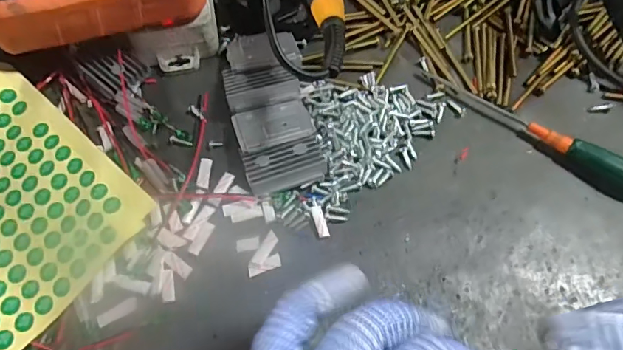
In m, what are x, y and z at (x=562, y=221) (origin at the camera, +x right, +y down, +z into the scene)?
(0.145, 0.027, 0.280)

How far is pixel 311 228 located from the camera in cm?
27.5

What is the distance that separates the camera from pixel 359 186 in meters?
0.287

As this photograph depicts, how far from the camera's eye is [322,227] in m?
0.274

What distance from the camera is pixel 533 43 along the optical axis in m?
0.332

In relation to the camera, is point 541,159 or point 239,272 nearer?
point 239,272

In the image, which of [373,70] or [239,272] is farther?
[373,70]

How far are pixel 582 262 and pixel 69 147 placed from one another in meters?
0.300

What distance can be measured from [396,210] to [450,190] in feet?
0.116

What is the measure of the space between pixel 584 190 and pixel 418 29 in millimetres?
150

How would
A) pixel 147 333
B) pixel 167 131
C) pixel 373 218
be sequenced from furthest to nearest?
pixel 167 131, pixel 373 218, pixel 147 333

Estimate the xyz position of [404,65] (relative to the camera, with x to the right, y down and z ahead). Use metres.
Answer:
(0.063, -0.074, 0.329)

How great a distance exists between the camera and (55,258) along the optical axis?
0.264m

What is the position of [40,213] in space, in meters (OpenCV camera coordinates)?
(-0.152, 0.022, 0.272)

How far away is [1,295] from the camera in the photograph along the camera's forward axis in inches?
10.08

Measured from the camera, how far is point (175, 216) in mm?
280

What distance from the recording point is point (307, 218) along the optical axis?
0.277 metres

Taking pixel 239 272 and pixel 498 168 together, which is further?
pixel 498 168

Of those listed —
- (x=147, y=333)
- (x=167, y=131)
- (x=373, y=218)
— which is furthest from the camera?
(x=167, y=131)

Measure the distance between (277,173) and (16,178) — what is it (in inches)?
5.96

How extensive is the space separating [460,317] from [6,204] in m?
0.260

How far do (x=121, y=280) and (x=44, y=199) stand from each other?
6.6cm

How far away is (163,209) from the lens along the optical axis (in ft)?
0.923
